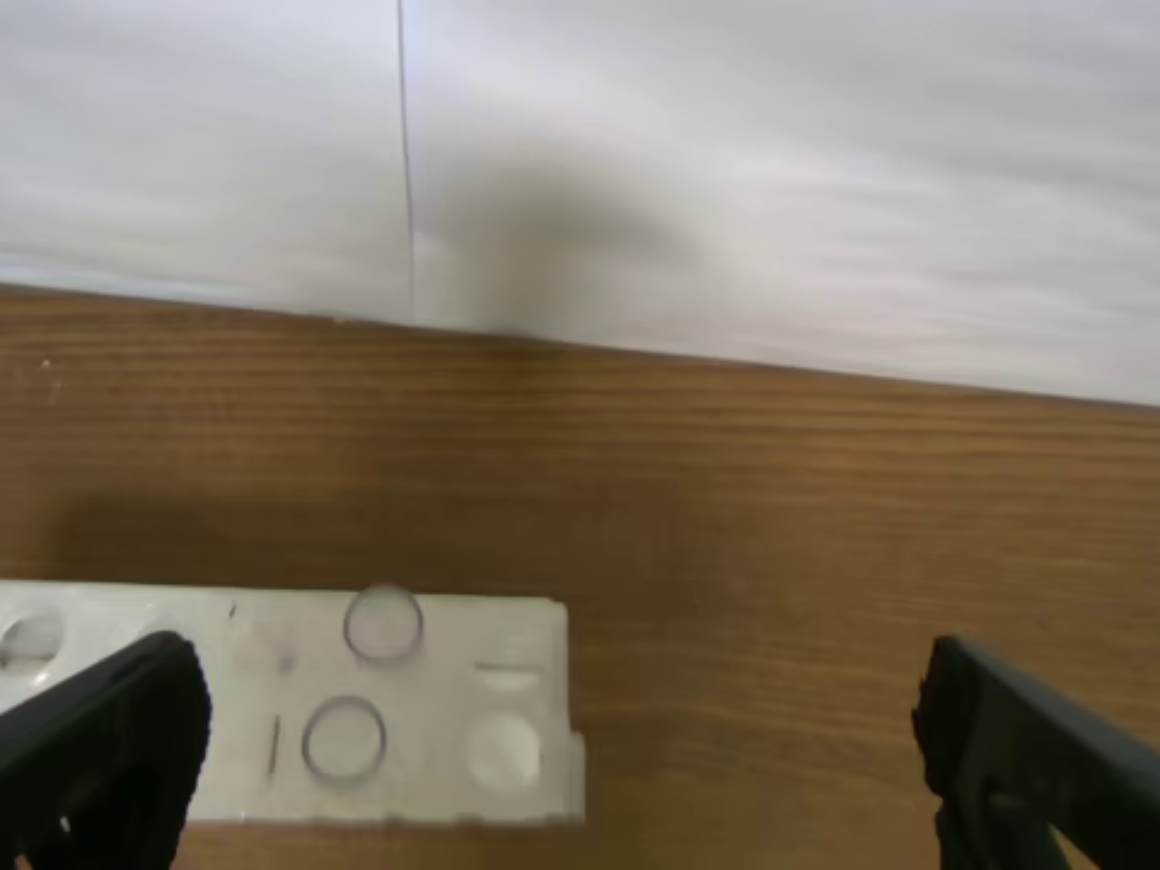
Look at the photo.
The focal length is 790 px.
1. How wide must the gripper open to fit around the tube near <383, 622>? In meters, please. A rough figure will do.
The tube near <383, 622> measures 0.02 m across.
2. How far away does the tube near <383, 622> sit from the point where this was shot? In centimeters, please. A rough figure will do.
The tube near <383, 622> appears at a camera distance of 21 cm.
